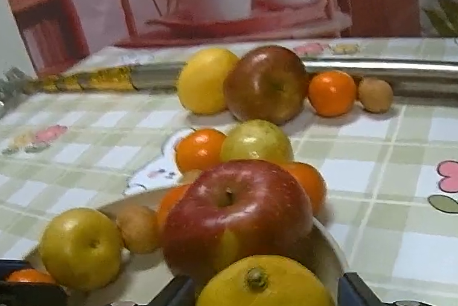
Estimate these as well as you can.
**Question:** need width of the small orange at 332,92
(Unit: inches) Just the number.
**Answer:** 1.5

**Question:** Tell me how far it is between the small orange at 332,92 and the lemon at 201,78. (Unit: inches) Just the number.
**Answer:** 4.4

